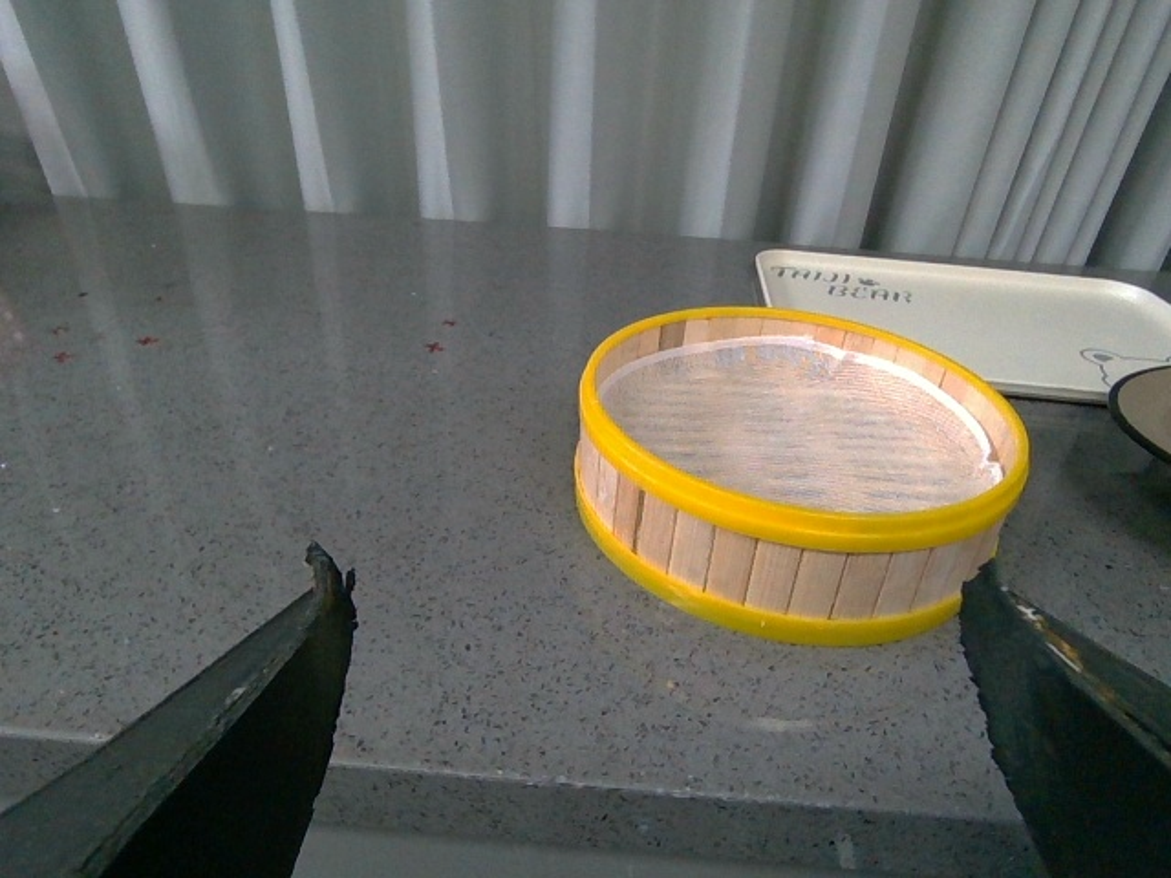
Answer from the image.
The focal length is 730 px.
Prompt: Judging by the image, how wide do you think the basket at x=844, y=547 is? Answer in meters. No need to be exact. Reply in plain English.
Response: For the basket at x=844, y=547, the width is 0.19 m.

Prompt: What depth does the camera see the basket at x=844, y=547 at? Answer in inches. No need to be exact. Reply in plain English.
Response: The basket at x=844, y=547 sits 11 in from the camera.

